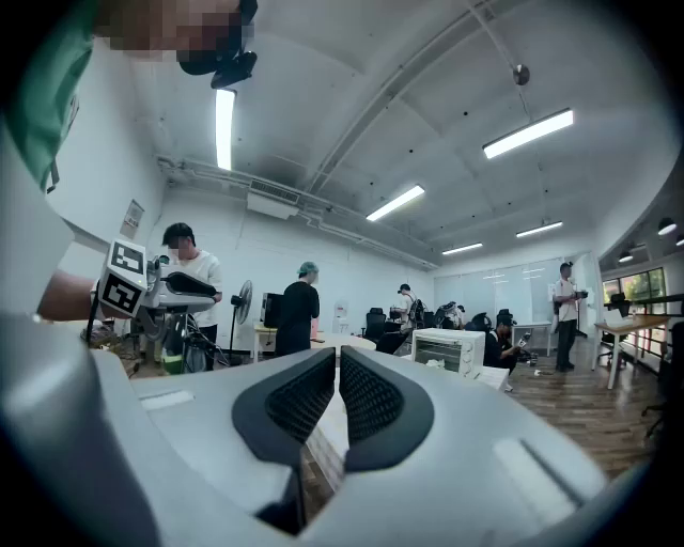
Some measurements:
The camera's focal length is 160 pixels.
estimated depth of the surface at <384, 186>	3211 millimetres
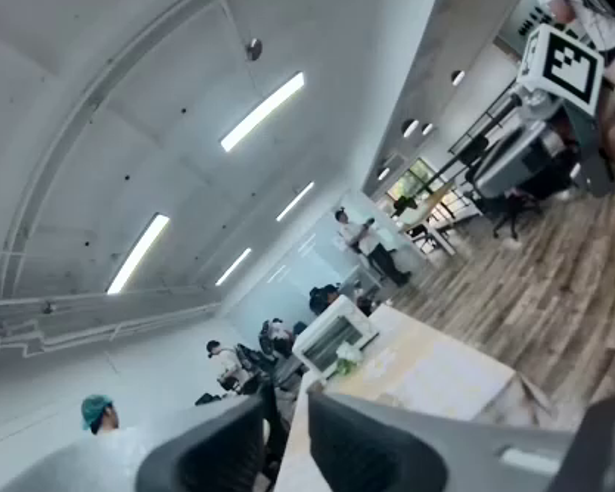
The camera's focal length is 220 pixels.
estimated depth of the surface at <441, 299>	2442 millimetres
